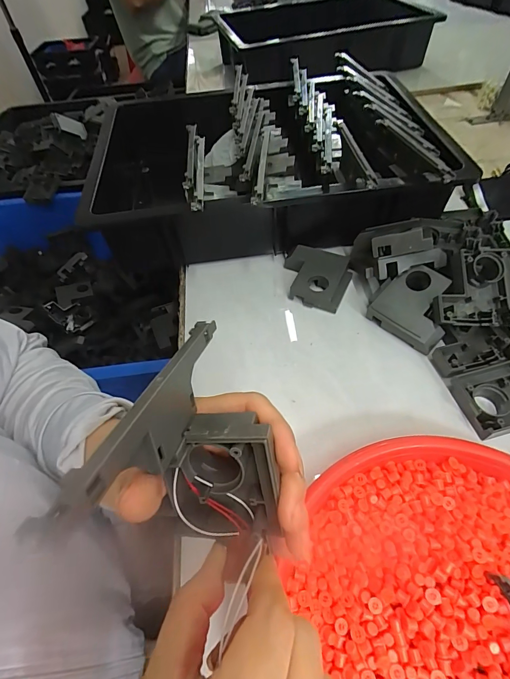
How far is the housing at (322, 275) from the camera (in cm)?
41.8
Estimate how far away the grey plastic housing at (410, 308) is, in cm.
36.4
